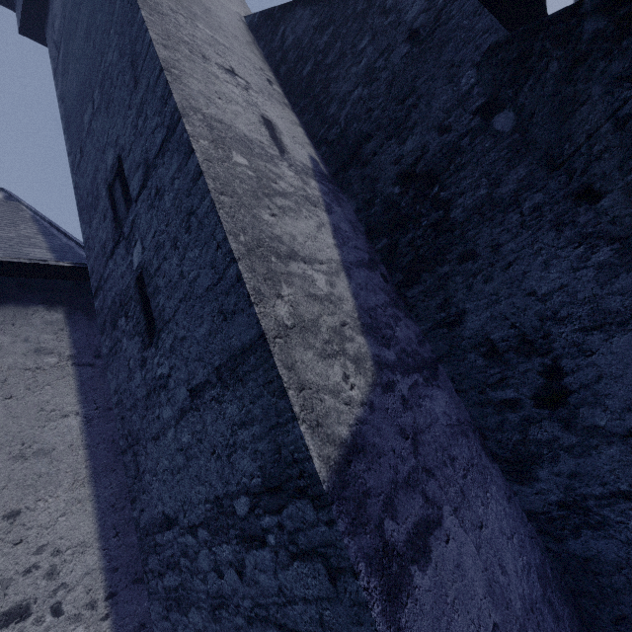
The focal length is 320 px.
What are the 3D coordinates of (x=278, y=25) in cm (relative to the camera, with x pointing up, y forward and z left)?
(518, 562, 66)

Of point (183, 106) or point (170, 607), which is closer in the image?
point (183, 106)

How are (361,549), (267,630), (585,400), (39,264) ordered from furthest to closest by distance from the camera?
1. (39,264)
2. (585,400)
3. (267,630)
4. (361,549)

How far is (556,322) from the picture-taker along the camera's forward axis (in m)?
3.04

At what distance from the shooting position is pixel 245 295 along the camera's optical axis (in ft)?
7.54

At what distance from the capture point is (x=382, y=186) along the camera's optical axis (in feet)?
14.0

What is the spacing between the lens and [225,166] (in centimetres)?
296

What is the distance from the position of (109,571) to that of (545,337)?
5.91 meters

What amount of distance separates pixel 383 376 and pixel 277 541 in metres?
1.49

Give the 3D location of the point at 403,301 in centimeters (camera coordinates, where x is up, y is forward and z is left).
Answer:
(18, 405, -112)

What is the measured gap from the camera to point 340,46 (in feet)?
15.4

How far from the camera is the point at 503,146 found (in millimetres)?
3305

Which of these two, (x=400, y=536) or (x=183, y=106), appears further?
(x=183, y=106)

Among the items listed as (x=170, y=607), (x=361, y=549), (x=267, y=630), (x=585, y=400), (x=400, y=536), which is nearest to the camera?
(x=361, y=549)

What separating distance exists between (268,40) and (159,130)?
13.7ft

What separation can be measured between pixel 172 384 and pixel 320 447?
1.85 meters

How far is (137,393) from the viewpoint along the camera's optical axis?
373cm

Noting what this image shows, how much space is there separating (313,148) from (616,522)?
18.4ft

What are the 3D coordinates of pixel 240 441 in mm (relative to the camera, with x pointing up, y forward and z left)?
(-942, 2365, 565)

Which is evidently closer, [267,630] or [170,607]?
[267,630]

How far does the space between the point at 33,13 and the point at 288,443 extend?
10824mm

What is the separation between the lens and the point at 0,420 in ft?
13.6

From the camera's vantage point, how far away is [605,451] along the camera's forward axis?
282cm
